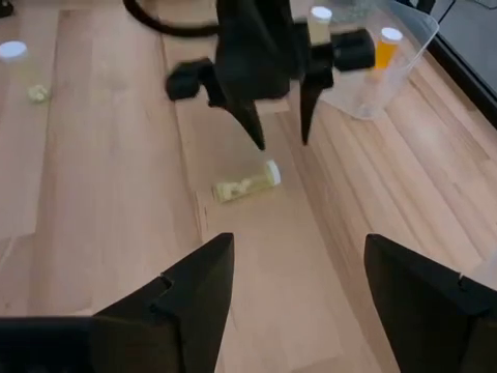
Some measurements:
Operator: Rotate the picture so its right edge becomes the top. Is the round white cap near (392, 35) now above or below the small pale bottle near (12, 50)?
Robot: above
Operator: For a person standing where the camera is and facing the same way, which hand, right or left, is farther from the round white cap near (392, 35)?
Robot: left
Operator: Is the horizontal gap from the small pale bottle near (12, 50) to the left edge bigger than half the image width?
Robot: no
